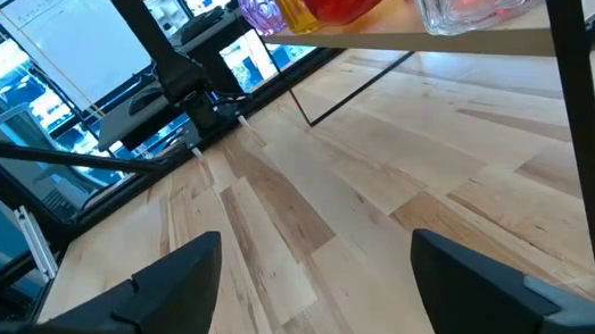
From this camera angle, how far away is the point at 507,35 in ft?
0.495

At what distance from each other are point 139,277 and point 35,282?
2.491 feet

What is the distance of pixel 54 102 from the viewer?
3.005 metres

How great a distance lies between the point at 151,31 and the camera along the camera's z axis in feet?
1.946

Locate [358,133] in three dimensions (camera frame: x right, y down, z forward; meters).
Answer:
(0.075, -0.041, 0.459)

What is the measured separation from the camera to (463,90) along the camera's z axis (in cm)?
41.9

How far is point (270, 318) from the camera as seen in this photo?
292mm

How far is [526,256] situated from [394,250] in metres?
0.087

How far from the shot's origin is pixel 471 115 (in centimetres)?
37.6

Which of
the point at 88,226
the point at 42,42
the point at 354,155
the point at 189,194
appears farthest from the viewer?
the point at 42,42

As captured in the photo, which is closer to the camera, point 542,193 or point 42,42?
point 542,193

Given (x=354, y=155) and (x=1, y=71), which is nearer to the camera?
(x=354, y=155)

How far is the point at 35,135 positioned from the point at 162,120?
1.094 m

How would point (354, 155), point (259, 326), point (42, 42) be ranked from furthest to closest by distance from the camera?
point (42, 42) > point (354, 155) > point (259, 326)

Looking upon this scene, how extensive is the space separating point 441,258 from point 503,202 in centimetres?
21.5

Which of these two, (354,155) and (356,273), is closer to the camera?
(356,273)

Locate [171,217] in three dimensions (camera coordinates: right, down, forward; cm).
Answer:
(-19.1, 7.7, 54.5)

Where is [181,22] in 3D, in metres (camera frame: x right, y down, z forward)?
(-0.946, -1.175, 3.002)

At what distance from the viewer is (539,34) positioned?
140mm

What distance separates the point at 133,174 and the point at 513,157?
697mm

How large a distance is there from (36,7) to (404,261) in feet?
11.281

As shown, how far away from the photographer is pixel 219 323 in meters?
0.316

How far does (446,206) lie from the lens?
0.295m
